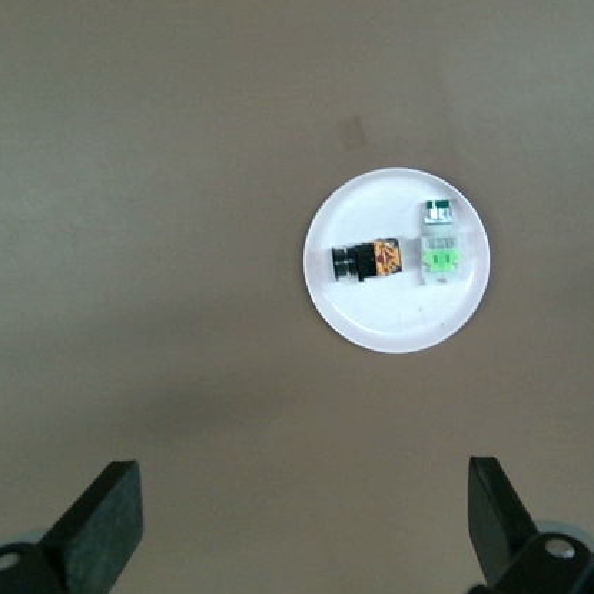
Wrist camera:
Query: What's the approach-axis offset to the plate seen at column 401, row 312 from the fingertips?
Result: 16.1 in
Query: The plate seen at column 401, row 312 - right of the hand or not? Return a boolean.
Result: true
